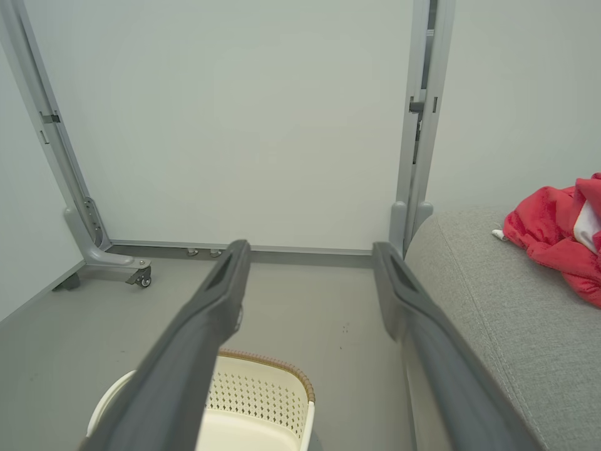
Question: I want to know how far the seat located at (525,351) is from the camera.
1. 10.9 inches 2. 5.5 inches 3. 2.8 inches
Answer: 1

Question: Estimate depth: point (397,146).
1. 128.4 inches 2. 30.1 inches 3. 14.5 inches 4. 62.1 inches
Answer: 2

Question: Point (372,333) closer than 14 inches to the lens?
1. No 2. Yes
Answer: 1

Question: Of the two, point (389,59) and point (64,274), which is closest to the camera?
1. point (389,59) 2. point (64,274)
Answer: 1

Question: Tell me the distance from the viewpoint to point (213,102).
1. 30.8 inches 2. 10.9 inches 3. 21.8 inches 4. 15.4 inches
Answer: 1

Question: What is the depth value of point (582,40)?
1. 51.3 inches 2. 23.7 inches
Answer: 2

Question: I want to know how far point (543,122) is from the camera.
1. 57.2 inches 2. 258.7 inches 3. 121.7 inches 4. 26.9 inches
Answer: 4

